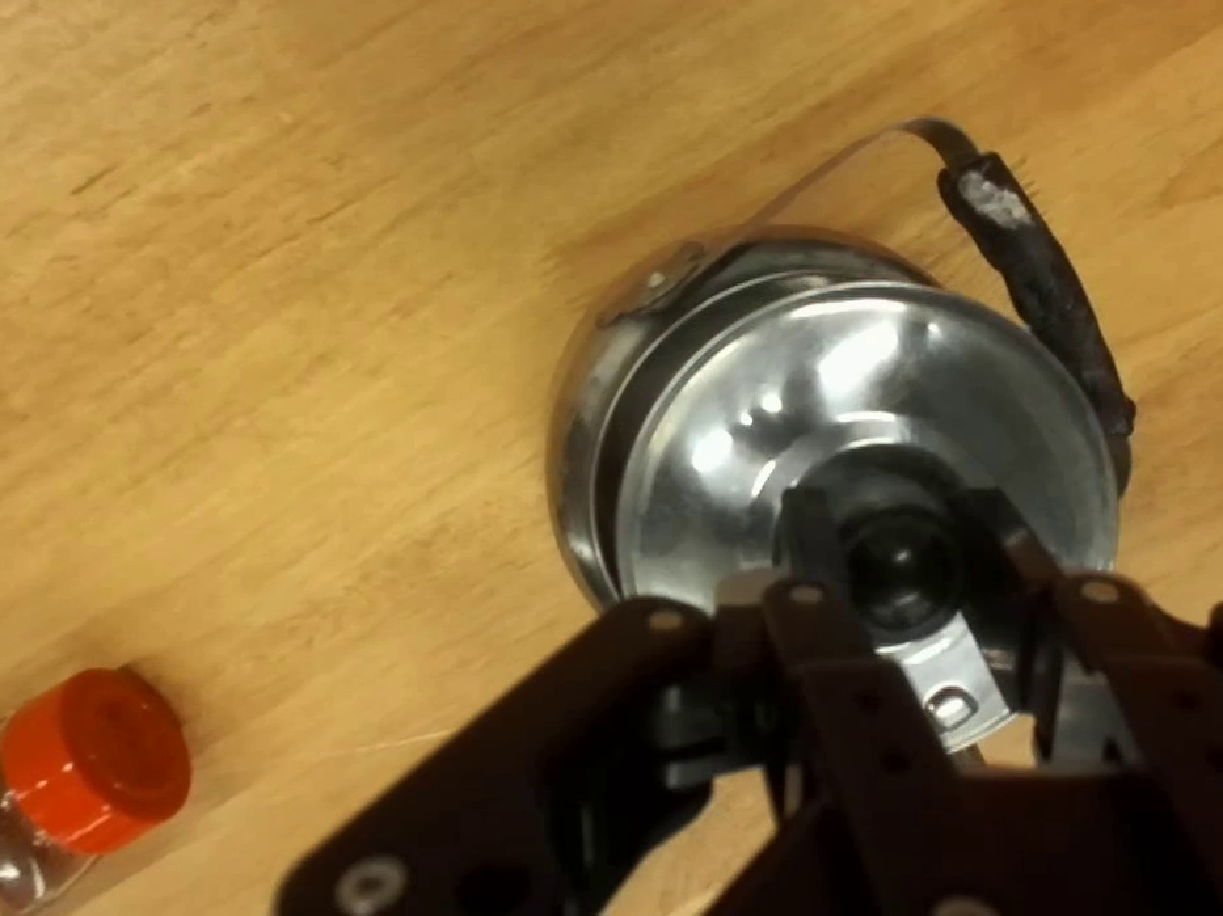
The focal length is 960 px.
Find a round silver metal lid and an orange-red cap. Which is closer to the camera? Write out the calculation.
Round silver metal lid: at (869, 367), depth ≈ 17.1 cm
Orange-red cap: at (95, 756), depth ≈ 23.5 cm
Depths: 17.1 < 23.5
Closer: round silver metal lid
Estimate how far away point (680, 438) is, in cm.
17.1
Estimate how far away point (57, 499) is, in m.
0.245
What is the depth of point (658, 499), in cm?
17.3
